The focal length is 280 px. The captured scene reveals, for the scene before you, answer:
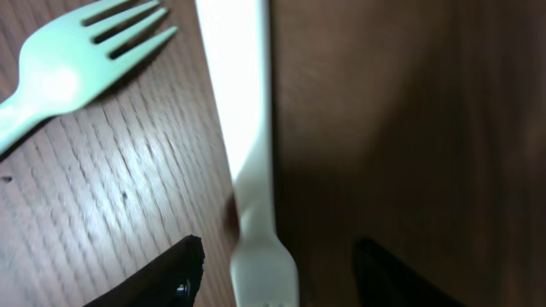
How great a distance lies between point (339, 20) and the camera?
0.322 feet

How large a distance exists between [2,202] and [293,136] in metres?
0.118

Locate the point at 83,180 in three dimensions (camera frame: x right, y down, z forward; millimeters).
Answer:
(-75, 10, 108)

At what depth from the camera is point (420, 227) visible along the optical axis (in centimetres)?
11.3

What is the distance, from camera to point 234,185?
0.108 m

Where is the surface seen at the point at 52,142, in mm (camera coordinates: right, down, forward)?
(-85, -4, 105)

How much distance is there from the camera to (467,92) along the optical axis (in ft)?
0.339

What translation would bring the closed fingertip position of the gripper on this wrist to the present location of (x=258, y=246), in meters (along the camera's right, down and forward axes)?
(-0.006, 0.003, 0.014)

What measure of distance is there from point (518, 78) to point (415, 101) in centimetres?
3.9

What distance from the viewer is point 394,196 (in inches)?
4.36

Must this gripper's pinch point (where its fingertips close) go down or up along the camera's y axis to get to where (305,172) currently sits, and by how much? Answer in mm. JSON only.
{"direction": "up", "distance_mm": 26}

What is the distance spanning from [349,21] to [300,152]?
50mm

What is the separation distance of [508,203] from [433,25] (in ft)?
0.256

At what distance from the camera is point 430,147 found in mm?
107

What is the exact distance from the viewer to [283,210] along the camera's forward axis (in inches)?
4.38

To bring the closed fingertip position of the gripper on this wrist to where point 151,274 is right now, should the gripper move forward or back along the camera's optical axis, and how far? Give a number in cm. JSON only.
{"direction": "back", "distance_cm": 2.7}

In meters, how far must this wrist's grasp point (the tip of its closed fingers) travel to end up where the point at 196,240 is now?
0.027

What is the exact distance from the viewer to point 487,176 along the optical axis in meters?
0.110

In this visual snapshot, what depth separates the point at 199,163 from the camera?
107mm

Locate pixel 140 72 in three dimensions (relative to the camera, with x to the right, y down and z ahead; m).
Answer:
(-0.049, -0.030, 0.101)

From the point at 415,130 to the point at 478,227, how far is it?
0.051 meters

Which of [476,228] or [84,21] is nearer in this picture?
[84,21]

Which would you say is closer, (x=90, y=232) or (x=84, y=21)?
(x=84, y=21)

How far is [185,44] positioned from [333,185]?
76mm
